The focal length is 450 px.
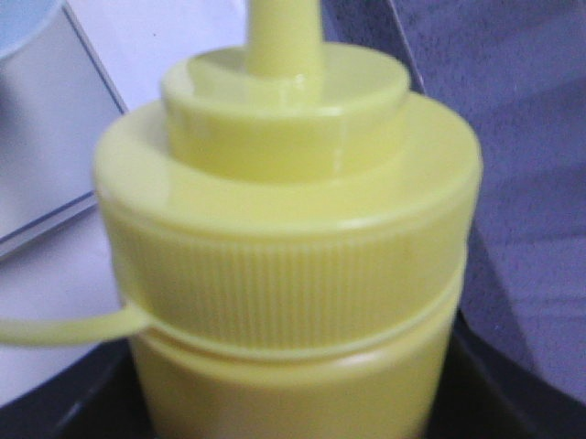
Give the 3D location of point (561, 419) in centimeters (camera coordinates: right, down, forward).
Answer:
(3.7, 2.9, 6.2)

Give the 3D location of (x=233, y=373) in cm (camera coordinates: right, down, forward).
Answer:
(-0.8, 2.2, 6.1)

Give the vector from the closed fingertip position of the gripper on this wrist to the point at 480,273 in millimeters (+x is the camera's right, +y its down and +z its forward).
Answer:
(132, 14, 205)

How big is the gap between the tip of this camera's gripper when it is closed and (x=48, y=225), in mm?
118

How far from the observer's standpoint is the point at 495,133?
1.172 ft

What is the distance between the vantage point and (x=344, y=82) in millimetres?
68

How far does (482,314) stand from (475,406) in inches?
11.34

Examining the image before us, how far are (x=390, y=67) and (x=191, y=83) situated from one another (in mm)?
40

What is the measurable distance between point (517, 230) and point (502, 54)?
0.514 feet

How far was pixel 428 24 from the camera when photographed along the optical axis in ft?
0.990

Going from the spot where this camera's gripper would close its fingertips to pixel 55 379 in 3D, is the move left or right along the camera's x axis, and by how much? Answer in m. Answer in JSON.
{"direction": "left", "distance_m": 0.039}

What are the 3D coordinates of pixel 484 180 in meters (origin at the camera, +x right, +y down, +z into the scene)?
(0.140, -0.020, 0.326)

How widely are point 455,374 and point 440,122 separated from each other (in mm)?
46

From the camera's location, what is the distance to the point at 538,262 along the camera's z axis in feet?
1.233

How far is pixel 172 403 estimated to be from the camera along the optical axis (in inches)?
2.67

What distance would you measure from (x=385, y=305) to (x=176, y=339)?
0.096 feet

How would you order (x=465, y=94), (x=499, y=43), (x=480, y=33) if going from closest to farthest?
(x=465, y=94) < (x=480, y=33) < (x=499, y=43)

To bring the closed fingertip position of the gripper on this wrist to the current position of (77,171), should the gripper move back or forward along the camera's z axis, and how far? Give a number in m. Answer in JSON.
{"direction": "forward", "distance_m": 0.073}

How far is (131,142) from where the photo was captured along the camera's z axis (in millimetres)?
72

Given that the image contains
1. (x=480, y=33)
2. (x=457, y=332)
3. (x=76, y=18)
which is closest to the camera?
(x=457, y=332)

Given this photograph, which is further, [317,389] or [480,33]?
[480,33]

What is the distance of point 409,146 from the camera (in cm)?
7.3

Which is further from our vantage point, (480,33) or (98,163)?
(480,33)

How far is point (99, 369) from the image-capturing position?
72 mm

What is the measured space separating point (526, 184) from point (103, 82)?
342mm

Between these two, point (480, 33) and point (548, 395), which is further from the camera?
point (480, 33)

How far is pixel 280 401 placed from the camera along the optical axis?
0.062 m
